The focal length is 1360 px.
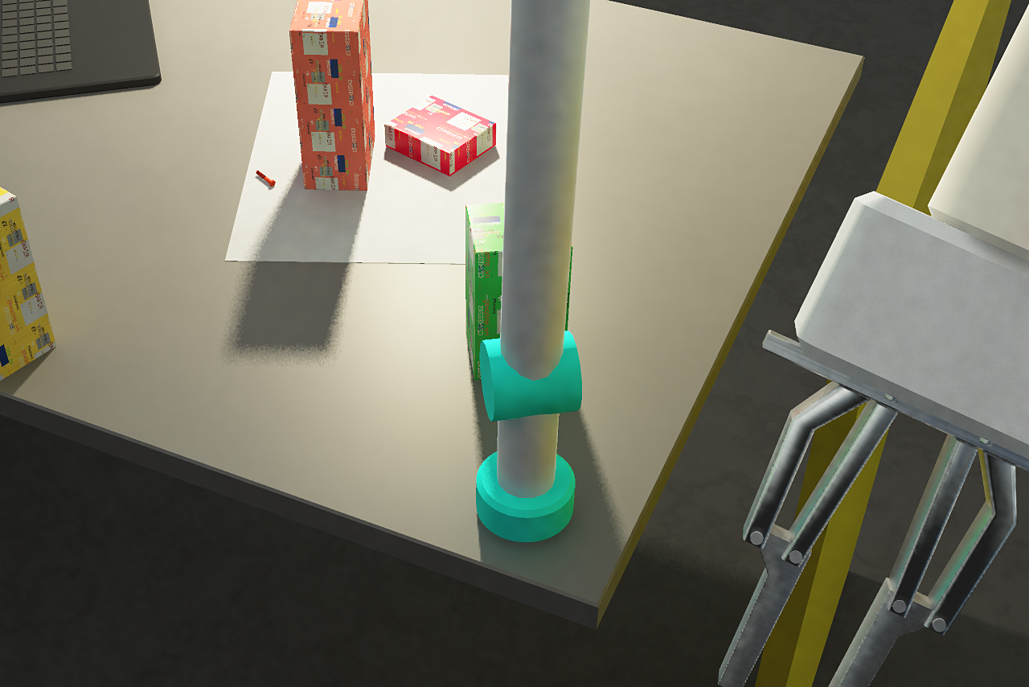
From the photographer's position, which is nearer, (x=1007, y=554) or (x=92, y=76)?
(x=92, y=76)

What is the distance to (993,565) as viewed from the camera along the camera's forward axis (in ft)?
6.96

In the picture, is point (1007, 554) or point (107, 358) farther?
point (1007, 554)

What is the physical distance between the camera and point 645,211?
4.357 feet

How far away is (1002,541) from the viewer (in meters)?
0.47

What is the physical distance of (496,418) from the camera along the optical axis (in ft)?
3.04

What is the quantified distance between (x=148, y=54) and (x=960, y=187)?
4.047 ft

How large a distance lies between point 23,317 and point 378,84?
527 millimetres

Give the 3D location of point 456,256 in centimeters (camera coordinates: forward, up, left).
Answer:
(126.7, 8.1, 5.4)

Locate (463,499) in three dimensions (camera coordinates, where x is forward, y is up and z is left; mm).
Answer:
(1039, -120, 39)

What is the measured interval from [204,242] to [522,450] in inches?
18.27

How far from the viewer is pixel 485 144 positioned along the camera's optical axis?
1.39m

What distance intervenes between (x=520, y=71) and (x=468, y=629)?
1.38m

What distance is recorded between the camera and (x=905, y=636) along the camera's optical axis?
6.616ft

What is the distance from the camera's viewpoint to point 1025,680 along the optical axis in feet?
6.44

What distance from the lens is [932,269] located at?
441 millimetres

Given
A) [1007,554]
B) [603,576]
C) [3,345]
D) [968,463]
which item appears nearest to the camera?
[968,463]

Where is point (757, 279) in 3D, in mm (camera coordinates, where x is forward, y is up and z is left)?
(1258, 59, -225)

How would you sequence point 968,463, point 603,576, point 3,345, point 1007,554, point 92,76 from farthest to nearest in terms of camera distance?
point 1007,554, point 92,76, point 3,345, point 603,576, point 968,463

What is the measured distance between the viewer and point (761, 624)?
1.603 feet

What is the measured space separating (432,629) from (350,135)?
0.94 metres

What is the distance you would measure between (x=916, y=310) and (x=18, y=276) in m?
0.84

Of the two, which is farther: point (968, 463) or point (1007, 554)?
point (1007, 554)
